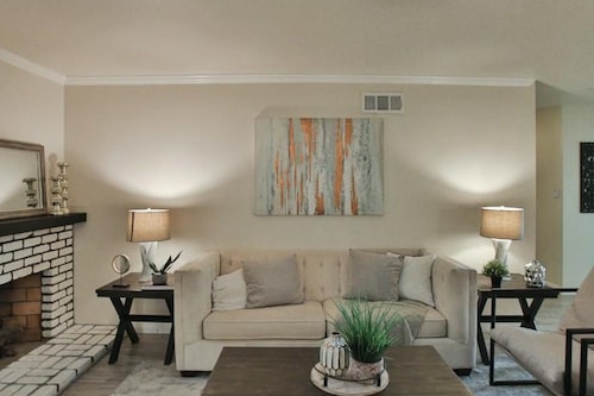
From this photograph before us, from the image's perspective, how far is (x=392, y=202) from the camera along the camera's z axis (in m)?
3.77

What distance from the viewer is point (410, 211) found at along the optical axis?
3.77m

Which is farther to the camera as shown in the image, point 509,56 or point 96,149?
point 96,149

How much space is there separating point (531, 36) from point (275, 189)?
2423mm

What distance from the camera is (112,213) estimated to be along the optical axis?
394 cm

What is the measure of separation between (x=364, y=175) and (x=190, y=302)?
6.34 feet

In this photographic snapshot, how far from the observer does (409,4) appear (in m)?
2.29

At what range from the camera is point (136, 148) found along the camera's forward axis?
154 inches

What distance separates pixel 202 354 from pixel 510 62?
3.41m

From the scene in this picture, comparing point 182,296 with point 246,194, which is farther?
point 246,194

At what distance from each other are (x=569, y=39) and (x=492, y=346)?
2262 mm

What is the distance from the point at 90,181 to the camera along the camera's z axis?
3957mm

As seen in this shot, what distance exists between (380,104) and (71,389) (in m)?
3.39

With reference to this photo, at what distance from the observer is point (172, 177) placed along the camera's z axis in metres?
3.89

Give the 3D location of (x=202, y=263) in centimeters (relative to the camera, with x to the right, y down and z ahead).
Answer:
(-73, 51, 310)

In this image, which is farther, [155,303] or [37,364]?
[155,303]

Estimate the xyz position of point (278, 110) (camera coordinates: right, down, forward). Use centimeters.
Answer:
(-17, -85, 382)

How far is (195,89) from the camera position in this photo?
387cm

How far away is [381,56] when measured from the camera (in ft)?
10.4

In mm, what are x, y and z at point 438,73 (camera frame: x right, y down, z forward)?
(1334, -1166, 3594)

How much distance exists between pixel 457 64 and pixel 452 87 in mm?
446
